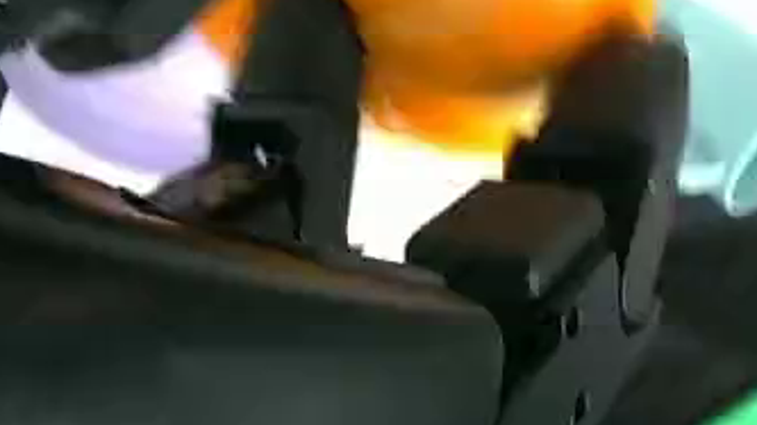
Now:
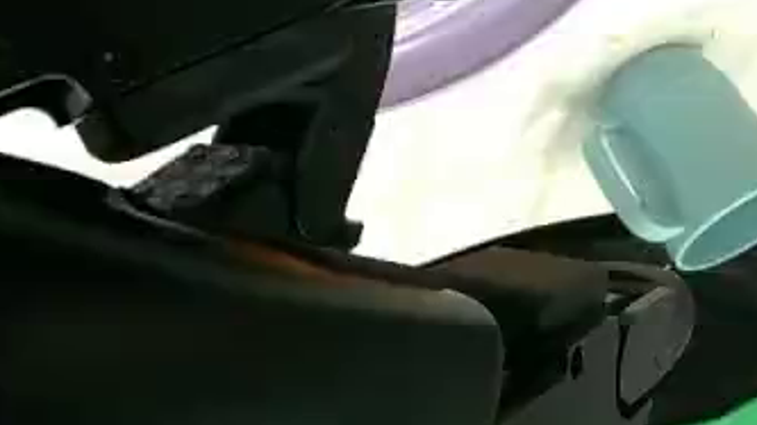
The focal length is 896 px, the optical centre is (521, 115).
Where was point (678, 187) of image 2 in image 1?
[707, 129]
